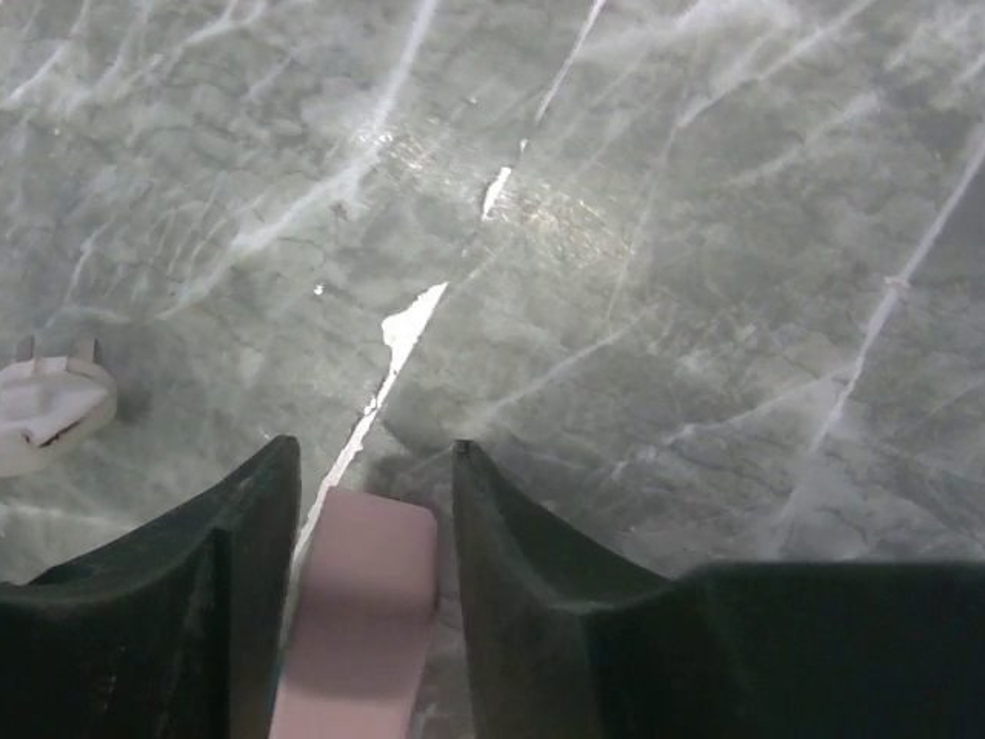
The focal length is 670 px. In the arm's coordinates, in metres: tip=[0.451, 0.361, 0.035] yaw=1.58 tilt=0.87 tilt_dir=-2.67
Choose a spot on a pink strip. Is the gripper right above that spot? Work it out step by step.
Pink strip: pixel (367, 596)
Spot straight below the gripper: (411, 434)
Error right in the image ≈ 0.009 m, ignoring height (the point only appears left of the landing spot because of the viewpoint)
Error up in the image ≈ -0.025 m
Image right, in the arm's axes = (cos(yaw), sin(yaw)) = (cos(1.58), sin(1.58)) = (-0.009, 1.000)
Image up, in the arm's axes = (-sin(yaw), cos(yaw)) = (-1.000, -0.009)
Move = error right * image right + error up * image up = 0.009 * (-0.009, 1.000) + (-0.025) * (-1.000, -0.009) = (0.025, 0.009) m
Goal = tip + move = (0.451, 0.361) + (0.025, 0.009) = (0.476, 0.370) m
Length of the move = sqrt(0.025^2 + 0.009^2) = 0.027 m
Lined up (within 0.02 m)? 0.027 >= 0.02, so no
